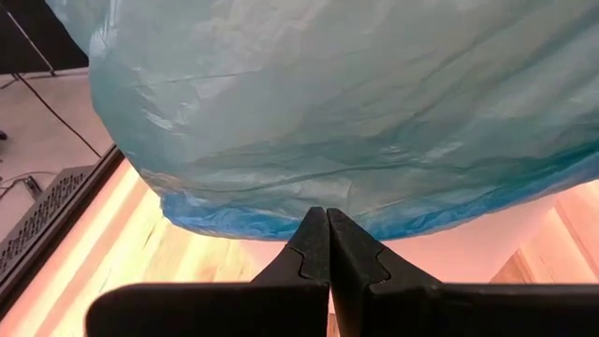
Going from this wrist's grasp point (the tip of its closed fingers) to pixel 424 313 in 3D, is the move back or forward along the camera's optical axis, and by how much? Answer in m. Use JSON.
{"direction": "back", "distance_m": 0.070}

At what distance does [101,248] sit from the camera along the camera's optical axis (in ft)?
1.220

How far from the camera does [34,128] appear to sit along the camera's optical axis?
234.0 centimetres

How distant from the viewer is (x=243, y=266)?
0.323m

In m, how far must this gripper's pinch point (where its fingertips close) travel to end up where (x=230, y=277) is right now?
0.242

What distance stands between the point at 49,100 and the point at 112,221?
10.290 feet

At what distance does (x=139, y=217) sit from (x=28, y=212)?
57.6 cm

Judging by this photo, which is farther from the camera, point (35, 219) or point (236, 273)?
point (35, 219)

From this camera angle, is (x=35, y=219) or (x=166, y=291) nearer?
(x=166, y=291)

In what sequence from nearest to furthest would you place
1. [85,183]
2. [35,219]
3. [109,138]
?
[85,183]
[35,219]
[109,138]

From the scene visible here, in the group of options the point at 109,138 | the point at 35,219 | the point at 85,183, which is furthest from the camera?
the point at 109,138

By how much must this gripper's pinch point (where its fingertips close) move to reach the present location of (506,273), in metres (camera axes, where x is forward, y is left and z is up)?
(0.165, -0.177, -0.074)

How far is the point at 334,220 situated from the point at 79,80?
3.711 metres

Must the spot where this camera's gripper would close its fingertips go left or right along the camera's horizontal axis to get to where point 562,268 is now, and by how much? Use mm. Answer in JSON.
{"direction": "right", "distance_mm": 224}

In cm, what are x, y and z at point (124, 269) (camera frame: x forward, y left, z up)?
(34.4, 20.3, -11.2)

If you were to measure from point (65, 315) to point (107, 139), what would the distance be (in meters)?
2.097

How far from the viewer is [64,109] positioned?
8.283 feet

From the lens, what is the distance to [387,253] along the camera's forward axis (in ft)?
0.233

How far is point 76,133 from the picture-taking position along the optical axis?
2184mm

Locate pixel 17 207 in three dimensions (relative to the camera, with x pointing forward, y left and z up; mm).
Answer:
(1686, 1602, -201)

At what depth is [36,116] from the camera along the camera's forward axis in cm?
249.7

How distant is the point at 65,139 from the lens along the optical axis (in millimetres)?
2154

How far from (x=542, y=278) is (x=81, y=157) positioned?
236.6cm

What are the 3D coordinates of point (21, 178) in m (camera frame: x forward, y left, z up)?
(1.870, 1.753, -0.041)

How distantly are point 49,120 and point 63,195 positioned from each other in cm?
221.6

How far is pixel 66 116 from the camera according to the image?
7.928ft
